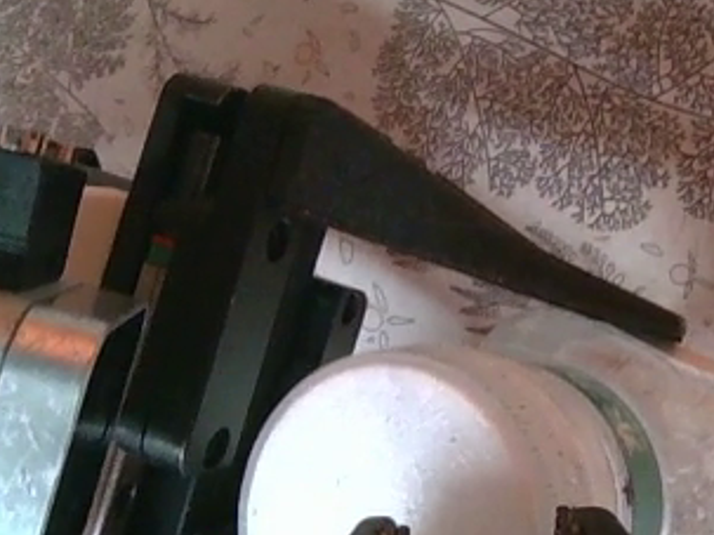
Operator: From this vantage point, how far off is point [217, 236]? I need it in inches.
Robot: It's about 6.5 inches away.
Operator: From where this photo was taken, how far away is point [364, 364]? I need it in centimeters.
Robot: It's about 10.4 centimeters away.
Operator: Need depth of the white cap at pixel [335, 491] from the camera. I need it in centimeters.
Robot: I'd say 10.3 centimeters.
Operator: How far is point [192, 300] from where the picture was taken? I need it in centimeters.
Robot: Roughly 16.4 centimeters from the viewpoint.
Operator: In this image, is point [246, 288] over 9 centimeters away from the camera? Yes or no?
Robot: Yes.
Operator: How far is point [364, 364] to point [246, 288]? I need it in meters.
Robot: 0.066 meters or so.
